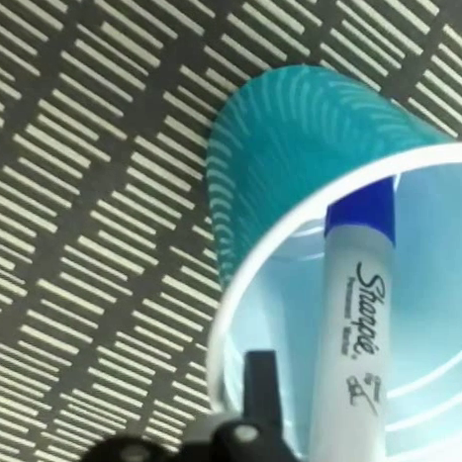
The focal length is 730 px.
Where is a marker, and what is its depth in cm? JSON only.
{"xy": [355, 332], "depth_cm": 19.0}
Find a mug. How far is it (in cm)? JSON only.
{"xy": [298, 134], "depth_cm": 18.4}
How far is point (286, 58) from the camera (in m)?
0.24
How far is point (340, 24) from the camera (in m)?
0.24
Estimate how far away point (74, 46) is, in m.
0.23
